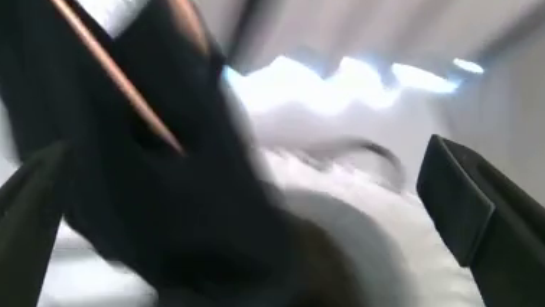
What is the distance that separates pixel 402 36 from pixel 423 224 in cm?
67.6

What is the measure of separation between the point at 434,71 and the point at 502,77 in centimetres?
20.0

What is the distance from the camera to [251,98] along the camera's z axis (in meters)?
1.34

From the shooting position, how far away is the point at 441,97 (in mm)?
1565

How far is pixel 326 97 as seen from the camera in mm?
1432

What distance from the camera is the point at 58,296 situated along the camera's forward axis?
991 mm

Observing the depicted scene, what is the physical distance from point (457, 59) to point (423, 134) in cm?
24.2

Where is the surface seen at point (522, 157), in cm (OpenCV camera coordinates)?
(65.8, 1.2, 132.9)

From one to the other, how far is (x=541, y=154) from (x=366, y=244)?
61.1 cm

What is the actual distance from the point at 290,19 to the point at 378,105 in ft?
1.45

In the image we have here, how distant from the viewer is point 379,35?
4.289 ft

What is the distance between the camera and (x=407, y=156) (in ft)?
4.75

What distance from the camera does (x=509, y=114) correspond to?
4.471 ft

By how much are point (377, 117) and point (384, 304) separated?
654mm

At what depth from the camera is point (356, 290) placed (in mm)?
1041

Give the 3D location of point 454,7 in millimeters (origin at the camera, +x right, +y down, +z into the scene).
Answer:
(444, -361, 1223)

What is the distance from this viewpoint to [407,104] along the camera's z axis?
1.51 m

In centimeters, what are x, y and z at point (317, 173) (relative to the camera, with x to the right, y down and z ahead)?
(7.1, 3.3, 79.1)
